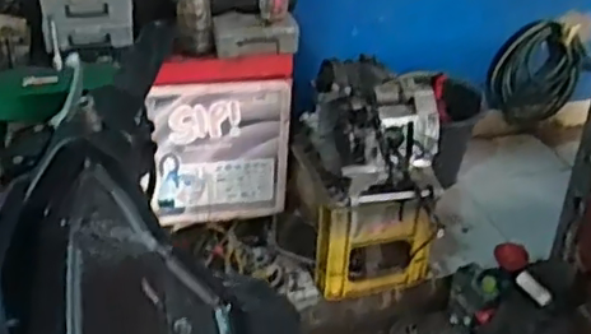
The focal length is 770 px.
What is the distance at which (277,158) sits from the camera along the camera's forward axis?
190.2 centimetres

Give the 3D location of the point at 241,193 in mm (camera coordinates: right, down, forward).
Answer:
(-135, 65, 1918)

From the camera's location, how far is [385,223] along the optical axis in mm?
1764

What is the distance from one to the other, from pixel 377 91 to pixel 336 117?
109 millimetres

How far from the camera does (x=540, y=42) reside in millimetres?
2285

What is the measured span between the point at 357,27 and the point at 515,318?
0.946 metres

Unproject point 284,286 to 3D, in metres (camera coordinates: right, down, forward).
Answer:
(-0.026, 0.288, 1.869)

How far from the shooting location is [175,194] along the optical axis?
1900 millimetres

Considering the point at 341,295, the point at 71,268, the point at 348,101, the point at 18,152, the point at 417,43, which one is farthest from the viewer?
the point at 417,43

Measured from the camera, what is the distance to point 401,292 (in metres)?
1.907

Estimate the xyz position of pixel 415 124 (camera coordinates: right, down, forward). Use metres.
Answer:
(0.261, -0.092, 1.671)

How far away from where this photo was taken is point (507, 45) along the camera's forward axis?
7.560ft

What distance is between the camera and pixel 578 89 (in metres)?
2.393

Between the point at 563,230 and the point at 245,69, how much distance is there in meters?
0.823

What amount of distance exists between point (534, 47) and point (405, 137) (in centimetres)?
84.1

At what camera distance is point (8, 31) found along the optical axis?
1677 mm

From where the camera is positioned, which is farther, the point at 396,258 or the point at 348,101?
the point at 396,258

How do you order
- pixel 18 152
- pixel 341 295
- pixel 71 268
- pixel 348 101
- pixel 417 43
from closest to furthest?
1. pixel 71 268
2. pixel 18 152
3. pixel 348 101
4. pixel 341 295
5. pixel 417 43

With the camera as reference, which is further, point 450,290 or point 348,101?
point 450,290

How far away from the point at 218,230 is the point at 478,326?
667 mm

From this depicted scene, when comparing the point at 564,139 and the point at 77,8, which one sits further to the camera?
the point at 564,139

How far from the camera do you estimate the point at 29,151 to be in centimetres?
59.2

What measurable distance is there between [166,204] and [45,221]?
4.500 feet
